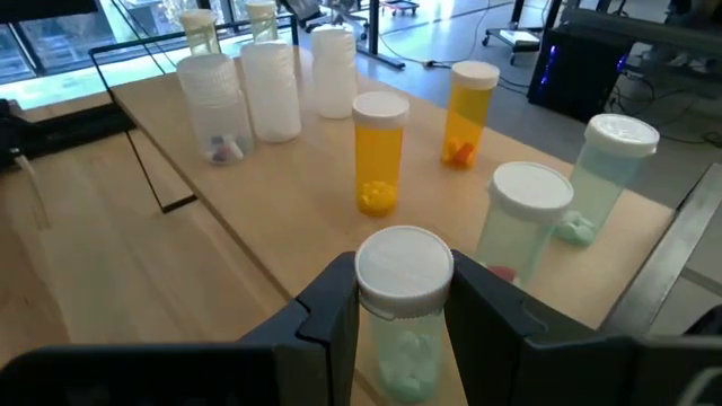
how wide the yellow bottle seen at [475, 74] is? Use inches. Approximately 0.9 inches.
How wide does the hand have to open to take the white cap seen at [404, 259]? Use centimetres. Approximately 2.4 centimetres.
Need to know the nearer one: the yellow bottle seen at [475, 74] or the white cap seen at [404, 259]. The white cap.
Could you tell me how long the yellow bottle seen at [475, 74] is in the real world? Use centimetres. Approximately 6.5 centimetres.
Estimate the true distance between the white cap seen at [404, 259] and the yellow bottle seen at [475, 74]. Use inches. Approximately 5.6 inches.
